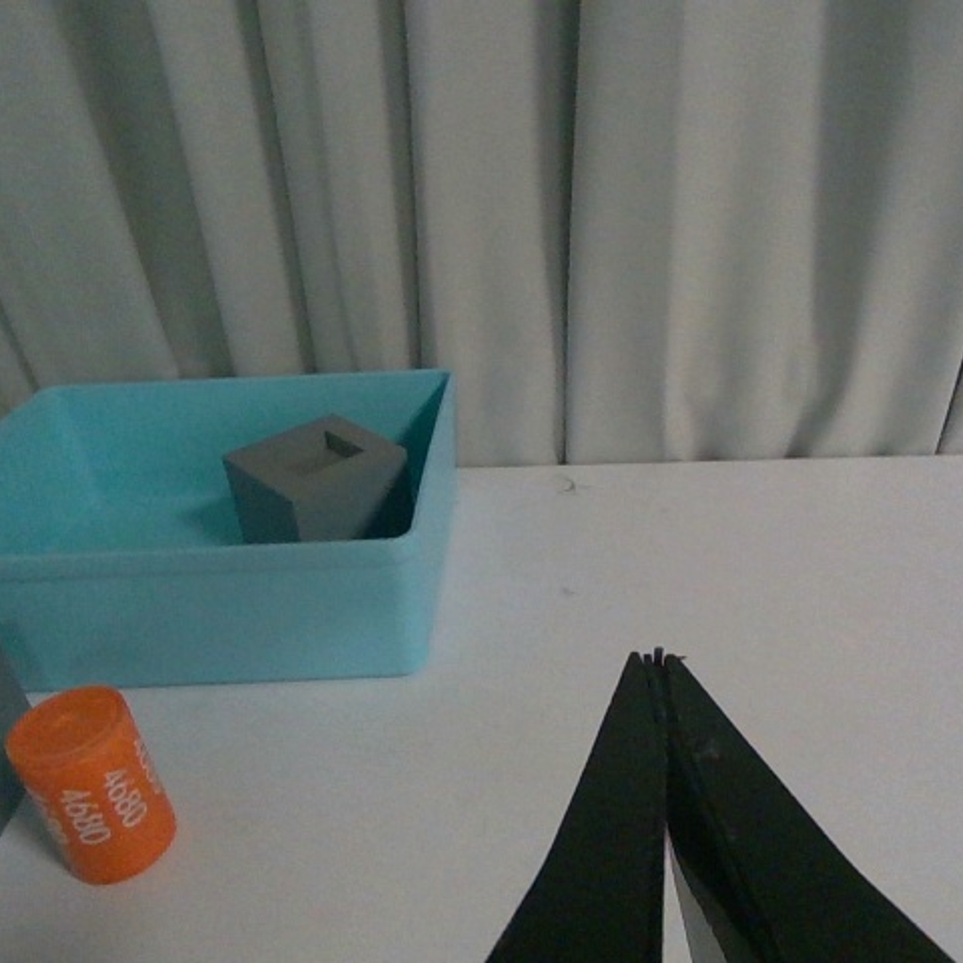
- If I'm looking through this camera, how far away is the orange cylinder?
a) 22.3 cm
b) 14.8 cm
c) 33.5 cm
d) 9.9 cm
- c
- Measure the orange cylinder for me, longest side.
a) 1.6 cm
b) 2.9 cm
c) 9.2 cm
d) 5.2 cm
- c
